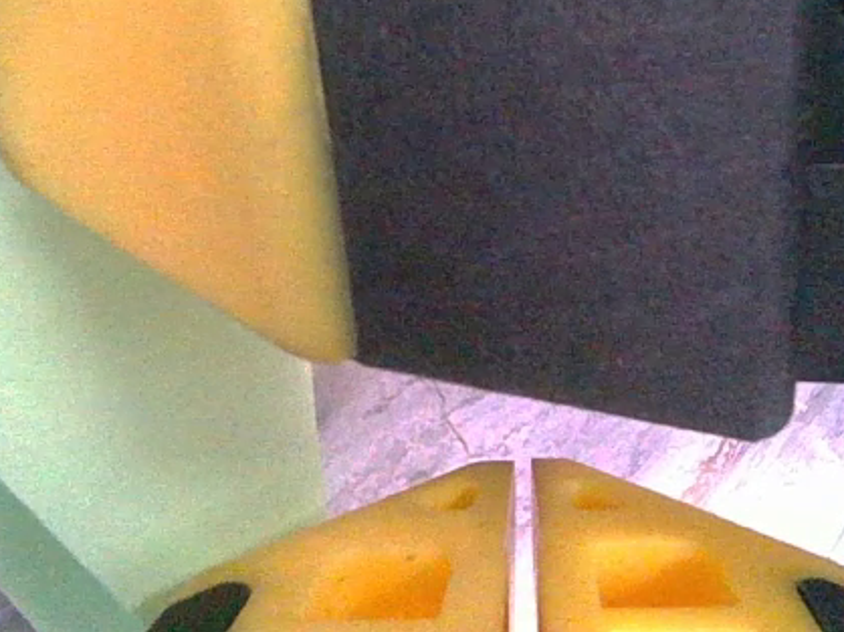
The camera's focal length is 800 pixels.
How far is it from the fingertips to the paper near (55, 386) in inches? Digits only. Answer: 2.0
